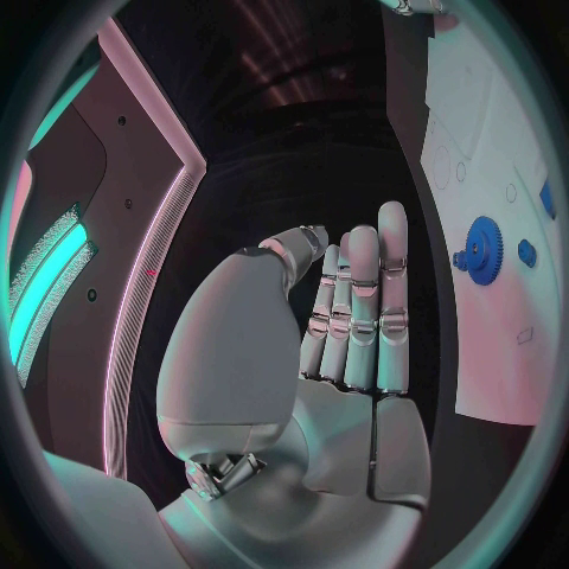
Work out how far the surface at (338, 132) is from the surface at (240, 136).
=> 97.4cm
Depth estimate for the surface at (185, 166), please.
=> 138.3cm
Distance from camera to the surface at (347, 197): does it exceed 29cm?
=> yes
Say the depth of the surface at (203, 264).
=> 98.0cm
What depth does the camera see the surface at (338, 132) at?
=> 91.5cm
